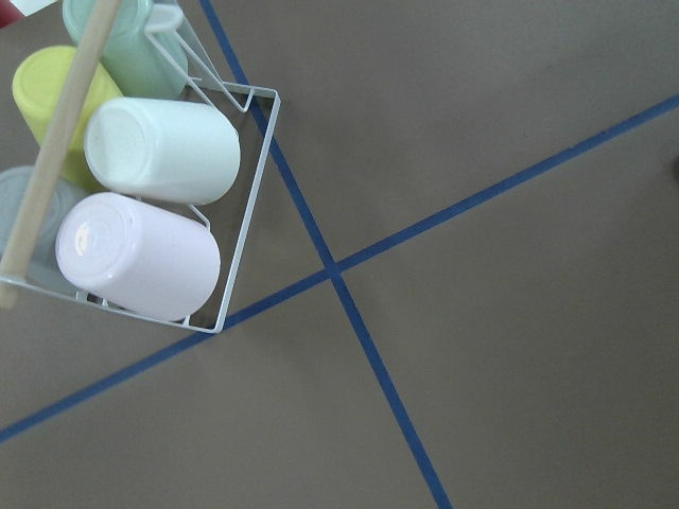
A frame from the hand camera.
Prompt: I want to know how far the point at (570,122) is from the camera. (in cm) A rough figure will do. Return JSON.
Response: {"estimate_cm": 44}

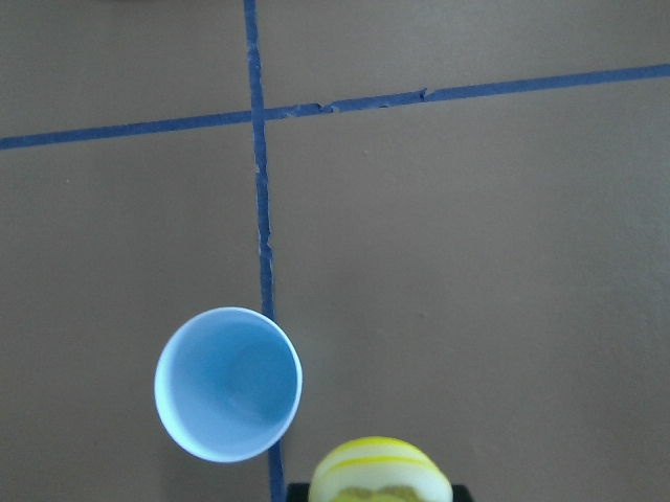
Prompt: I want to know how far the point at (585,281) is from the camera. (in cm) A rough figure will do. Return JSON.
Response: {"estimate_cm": 33}

